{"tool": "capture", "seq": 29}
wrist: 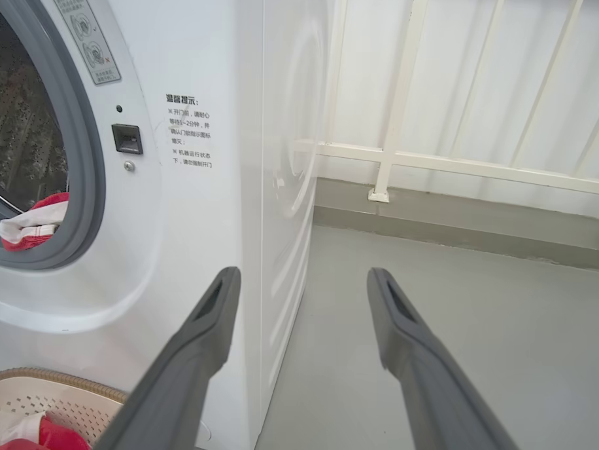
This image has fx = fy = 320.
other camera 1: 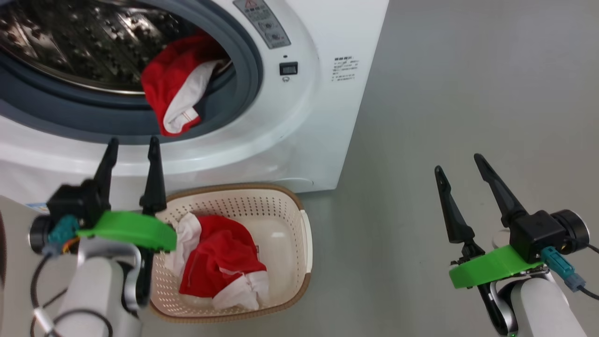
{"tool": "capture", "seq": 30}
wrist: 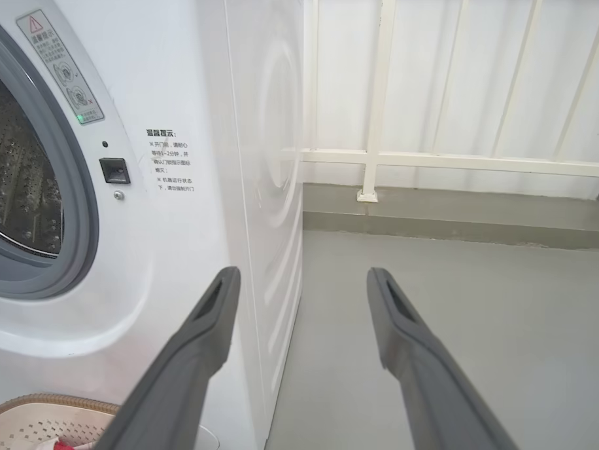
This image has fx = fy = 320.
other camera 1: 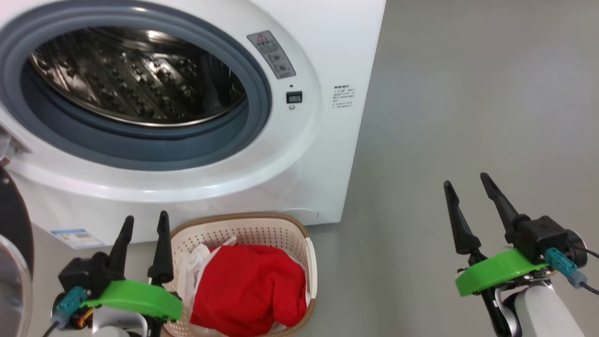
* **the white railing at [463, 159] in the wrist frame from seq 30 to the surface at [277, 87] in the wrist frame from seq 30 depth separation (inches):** 28.6
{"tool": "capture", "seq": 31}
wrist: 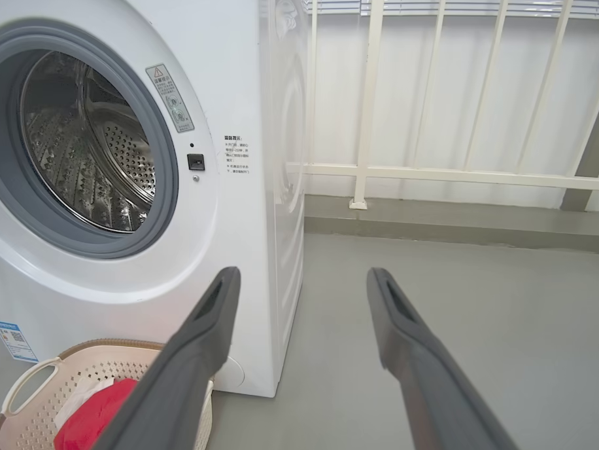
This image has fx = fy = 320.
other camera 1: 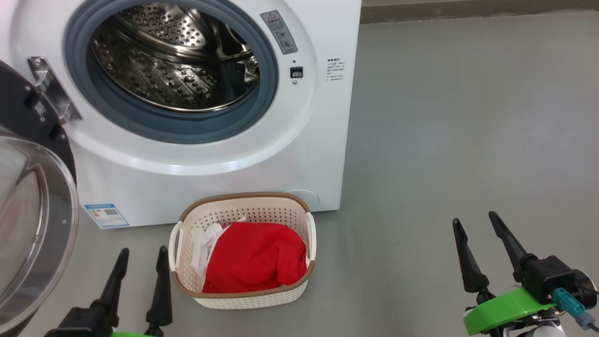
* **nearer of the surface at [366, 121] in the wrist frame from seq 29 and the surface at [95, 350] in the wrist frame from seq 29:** surface at [95, 350] in the wrist frame from seq 29
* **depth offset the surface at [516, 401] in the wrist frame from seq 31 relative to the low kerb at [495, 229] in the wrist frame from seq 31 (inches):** -24.2
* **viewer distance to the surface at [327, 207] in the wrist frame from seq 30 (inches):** 47.0
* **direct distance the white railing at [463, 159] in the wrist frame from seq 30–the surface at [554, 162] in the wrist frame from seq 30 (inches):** 11.8
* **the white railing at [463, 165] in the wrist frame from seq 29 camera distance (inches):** 44.6
